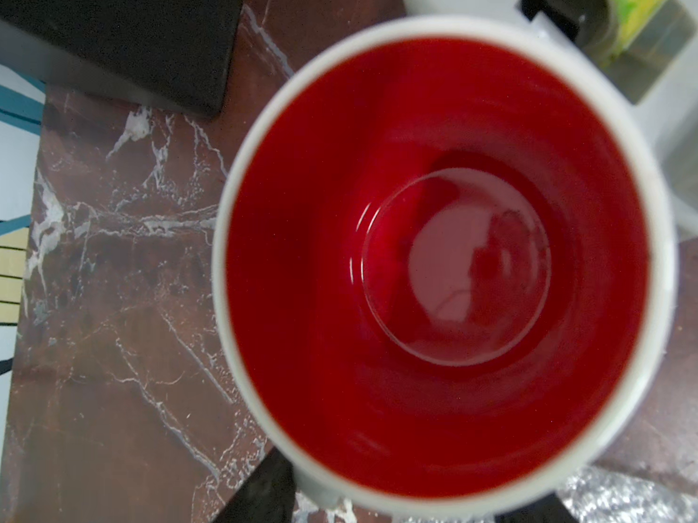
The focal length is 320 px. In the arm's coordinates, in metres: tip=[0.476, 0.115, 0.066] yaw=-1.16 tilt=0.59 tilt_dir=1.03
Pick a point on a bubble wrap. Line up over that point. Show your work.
Bubble wrap: pixel (646, 521)
Spot straight below the gripper: (432, 395)
Offset right in the image ~ 0.078 m
Offset up in the image ~ -0.033 m
Image right, in the arm's axes = (cos(yaw), sin(yaw)) = (cos(-1.16), sin(-1.16)) = (0.399, -0.917)
Image up, in the arm's axes = (-sin(yaw), cos(yaw)) = (0.917, 0.399)
Move = offset right * image right + offset up * image up = 0.078 * (0.399, -0.917) + (-0.033) * (0.917, 0.399) = (0.001, -0.085) m
Target = tip + move = (0.476, 0.115) + (0.001, -0.085) = (0.477, 0.030) m
Length of the move = sqrt(0.001**2 + (-0.085)**2) = 0.085 m
Lined up before moving (within 0.02 m)? 0.085 >= 0.02, so no
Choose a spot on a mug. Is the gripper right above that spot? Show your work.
Mug: pixel (511, 234)
Spot straight below the gripper: (432, 395)
Offset right in the image ~ 0.032 m
Offset up in the image ~ 0.063 m
Image right, in the arm's axes = (cos(yaw), sin(yaw)) = (cos(-1.16), sin(-1.16)) = (0.399, -0.917)
Image up, in the arm's axes = (-sin(yaw), cos(yaw)) = (0.917, 0.399)
Move = offset right * image right + offset up * image up = 0.032 * (0.399, -0.917) + 0.063 * (0.917, 0.399) = (0.071, -0.004) m
Target = tip + move = (0.476, 0.115) + (0.071, -0.004) = (0.547, 0.111) m
Length of the move = sqrt(0.071**2 + (-0.004)**2) = 0.071 m
Lined up (within 0.02 m)? 0.071 >= 0.02, so no
